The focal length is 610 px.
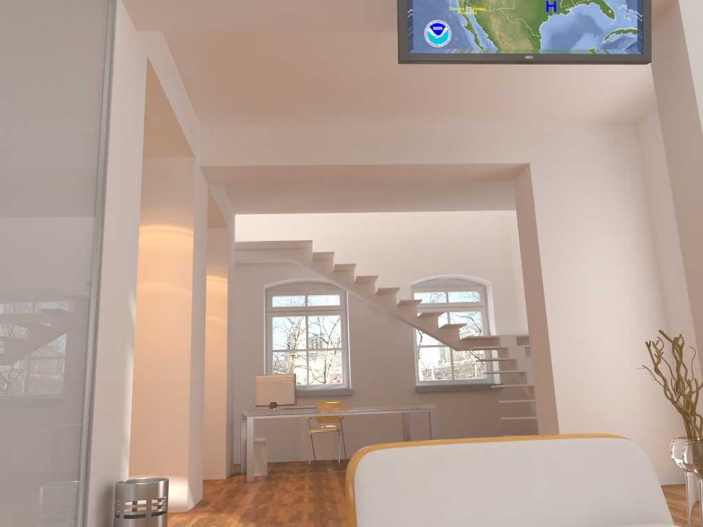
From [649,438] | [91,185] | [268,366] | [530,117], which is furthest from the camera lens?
[268,366]

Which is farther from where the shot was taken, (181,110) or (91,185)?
(181,110)

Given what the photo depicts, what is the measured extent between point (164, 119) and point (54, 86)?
230 cm

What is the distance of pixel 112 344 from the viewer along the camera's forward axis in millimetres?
3069

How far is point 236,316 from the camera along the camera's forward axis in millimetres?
9309

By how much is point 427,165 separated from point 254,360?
465cm

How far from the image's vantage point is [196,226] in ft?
17.8

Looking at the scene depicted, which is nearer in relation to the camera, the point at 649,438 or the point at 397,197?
the point at 649,438

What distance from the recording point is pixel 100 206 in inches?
117

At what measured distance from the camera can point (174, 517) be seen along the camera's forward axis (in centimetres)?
456

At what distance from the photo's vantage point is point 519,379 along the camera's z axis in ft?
25.0

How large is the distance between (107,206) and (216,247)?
15.0ft

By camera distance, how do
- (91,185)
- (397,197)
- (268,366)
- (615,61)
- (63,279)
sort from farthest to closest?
(268,366) > (397,197) > (615,61) > (91,185) > (63,279)

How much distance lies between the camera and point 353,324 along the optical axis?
9.39 meters

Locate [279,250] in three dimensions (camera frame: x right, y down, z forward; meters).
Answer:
(-1.05, -0.20, 8.89)

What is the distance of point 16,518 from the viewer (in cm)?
208

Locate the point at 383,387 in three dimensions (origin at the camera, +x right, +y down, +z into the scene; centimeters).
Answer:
(48, 187, 920)

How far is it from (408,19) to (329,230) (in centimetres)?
656

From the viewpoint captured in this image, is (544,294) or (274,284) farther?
(274,284)

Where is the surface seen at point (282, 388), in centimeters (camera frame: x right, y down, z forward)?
(-82, 150, 727)

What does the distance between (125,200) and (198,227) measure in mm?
2238

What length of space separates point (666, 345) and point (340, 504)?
326cm

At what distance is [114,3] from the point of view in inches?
128
